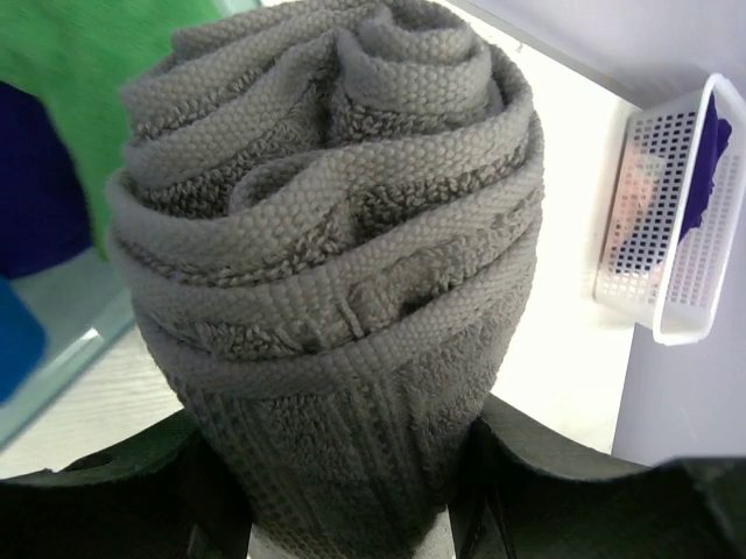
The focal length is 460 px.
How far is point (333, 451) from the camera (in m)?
0.07
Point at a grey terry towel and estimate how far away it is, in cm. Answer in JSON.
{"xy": [324, 197], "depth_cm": 6.3}
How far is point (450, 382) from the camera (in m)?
0.08
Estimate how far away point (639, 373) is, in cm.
85.5
